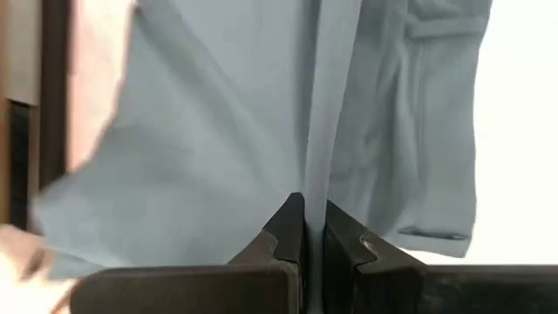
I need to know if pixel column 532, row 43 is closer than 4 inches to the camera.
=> No.
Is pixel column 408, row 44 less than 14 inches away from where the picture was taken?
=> Yes.
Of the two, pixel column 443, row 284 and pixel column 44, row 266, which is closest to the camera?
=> Pixel column 443, row 284.
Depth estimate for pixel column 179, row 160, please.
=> 11.0 inches.
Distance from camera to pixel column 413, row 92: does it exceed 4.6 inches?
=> Yes.
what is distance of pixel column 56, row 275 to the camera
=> 11.3 inches.
